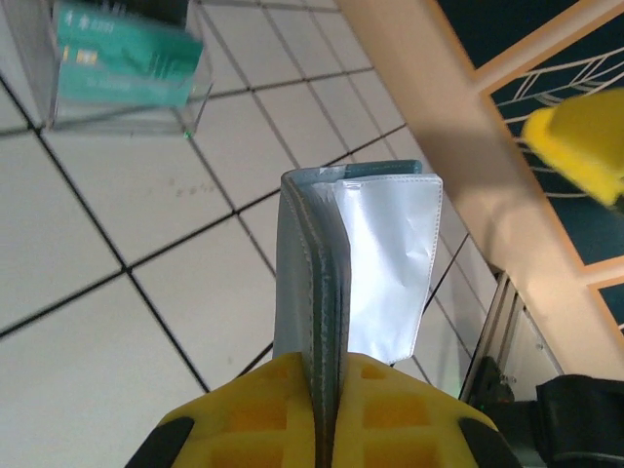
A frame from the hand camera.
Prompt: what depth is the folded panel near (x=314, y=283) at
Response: The distance from the camera to the folded panel near (x=314, y=283) comes out to 7.2 cm.

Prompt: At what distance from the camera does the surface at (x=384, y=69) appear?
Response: The z-distance from the camera to the surface at (x=384, y=69) is 64.5 cm.

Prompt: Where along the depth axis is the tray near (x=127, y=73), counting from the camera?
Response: The estimated depth of the tray near (x=127, y=73) from the camera is 25.3 cm.

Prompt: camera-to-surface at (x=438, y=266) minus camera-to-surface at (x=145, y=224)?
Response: The camera's distance to the surface at (x=438, y=266) is greater than its distance to the surface at (x=145, y=224) by 25.4 cm.

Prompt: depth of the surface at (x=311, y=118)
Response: The depth of the surface at (x=311, y=118) is 43.2 cm.

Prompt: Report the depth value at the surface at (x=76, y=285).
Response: Looking through the camera, the surface at (x=76, y=285) is about 21.5 cm away.

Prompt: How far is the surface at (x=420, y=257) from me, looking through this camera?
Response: In camera coordinates, the surface at (x=420, y=257) has a depth of 16.9 cm.

